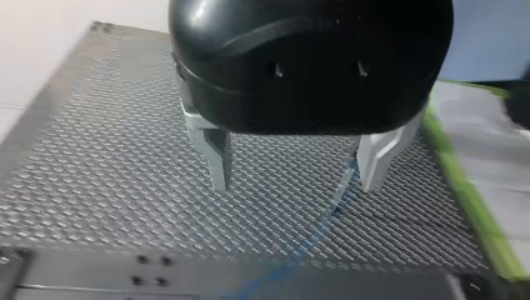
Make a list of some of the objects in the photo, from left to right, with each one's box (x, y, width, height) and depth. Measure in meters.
1. blue translucent strip: [221, 160, 139, 140]; 0.511 m
2. white green-edged mat: [425, 81, 105, 198]; 0.816 m

